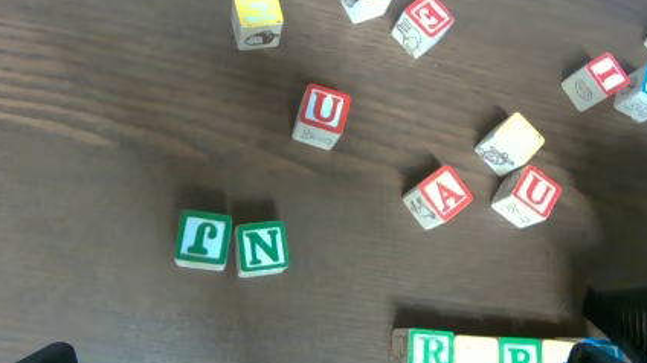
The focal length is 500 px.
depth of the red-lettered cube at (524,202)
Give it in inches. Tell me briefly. The distance from the camera to the red-lettered cube at (524,202) is 13.5 in.
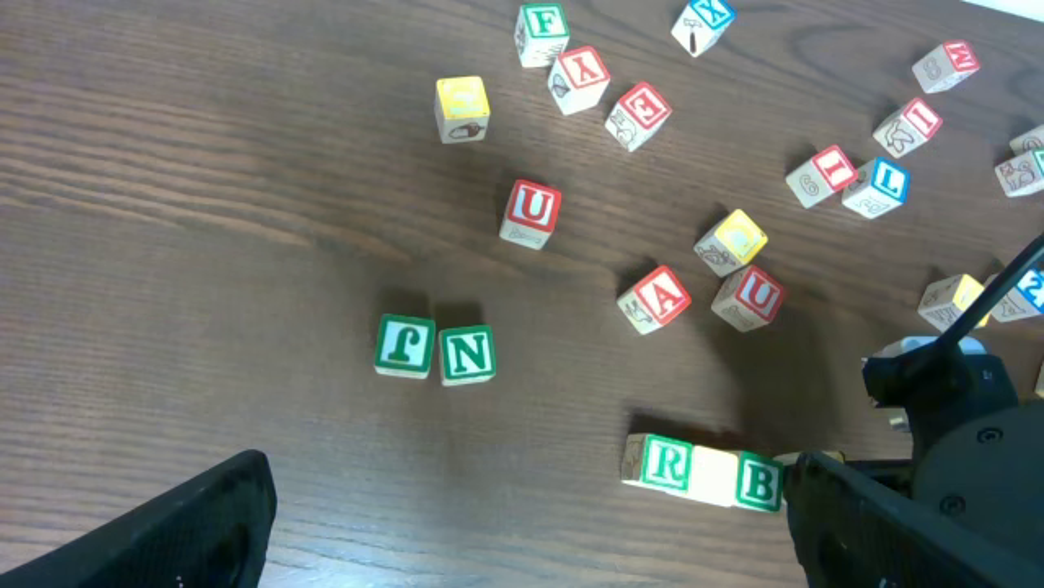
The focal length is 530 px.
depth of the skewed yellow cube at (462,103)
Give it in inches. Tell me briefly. The distance from the camera to the skewed yellow cube at (462,103) is 13.4 in.
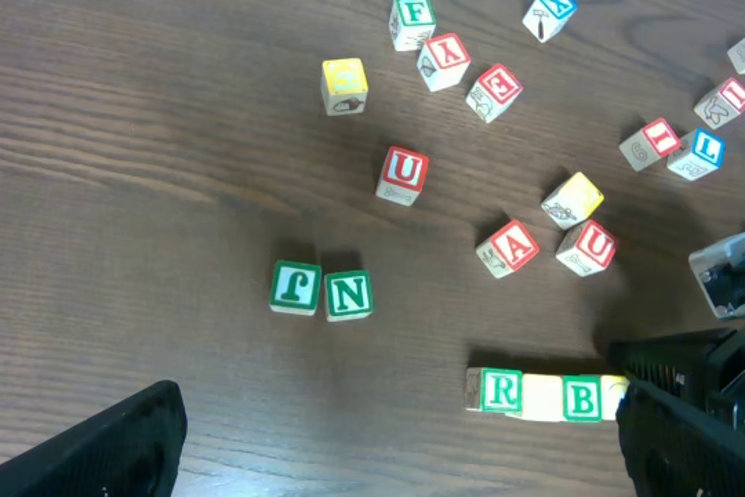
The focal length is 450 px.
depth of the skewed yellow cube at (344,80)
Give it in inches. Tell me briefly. The distance from the camera to the skewed yellow cube at (344,80) is 13.3 in.
